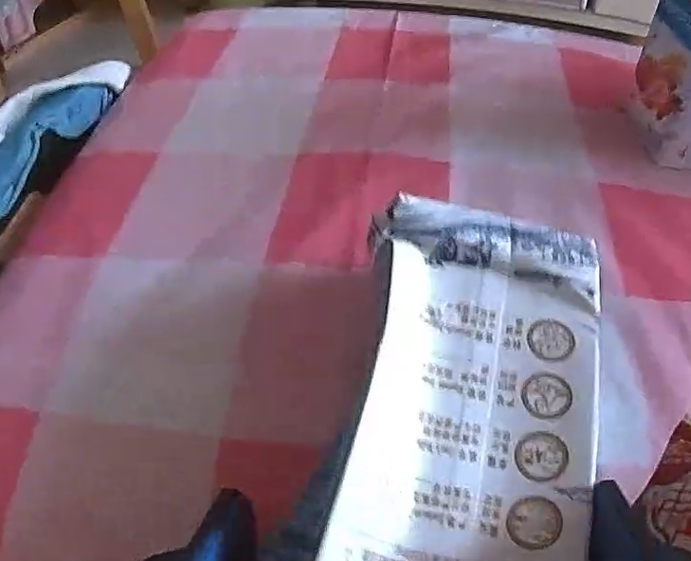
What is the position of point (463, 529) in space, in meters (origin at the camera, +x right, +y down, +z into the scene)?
(0.021, 0.045, 0.098)

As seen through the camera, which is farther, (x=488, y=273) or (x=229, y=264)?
(x=229, y=264)

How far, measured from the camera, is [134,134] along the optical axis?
0.23m

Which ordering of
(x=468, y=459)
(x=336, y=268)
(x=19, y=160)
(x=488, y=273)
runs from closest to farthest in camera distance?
1. (x=468, y=459)
2. (x=488, y=273)
3. (x=336, y=268)
4. (x=19, y=160)

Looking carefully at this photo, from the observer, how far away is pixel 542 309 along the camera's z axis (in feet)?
0.42

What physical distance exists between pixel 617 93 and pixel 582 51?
0.140 ft

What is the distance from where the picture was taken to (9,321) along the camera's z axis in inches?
6.53

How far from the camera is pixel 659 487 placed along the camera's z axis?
105 mm

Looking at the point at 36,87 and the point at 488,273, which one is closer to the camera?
the point at 488,273

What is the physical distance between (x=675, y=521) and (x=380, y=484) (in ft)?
0.20

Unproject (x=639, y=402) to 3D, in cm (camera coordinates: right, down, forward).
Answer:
(7.9, 3.2, 14.0)

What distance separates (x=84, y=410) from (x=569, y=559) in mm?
125

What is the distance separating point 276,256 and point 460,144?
86 mm

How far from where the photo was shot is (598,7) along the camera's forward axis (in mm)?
1073

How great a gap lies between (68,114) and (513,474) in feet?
0.75

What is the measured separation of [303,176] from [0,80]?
1323mm

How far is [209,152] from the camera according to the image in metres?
0.21

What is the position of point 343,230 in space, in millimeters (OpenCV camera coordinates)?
(-1, -16, 184)

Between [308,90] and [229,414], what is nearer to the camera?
[229,414]

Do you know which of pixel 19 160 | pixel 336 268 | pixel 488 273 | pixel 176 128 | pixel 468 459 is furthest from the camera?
pixel 176 128

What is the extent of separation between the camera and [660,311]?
16.0cm

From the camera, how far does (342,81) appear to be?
9.65 inches

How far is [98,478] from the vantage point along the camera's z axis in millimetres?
131
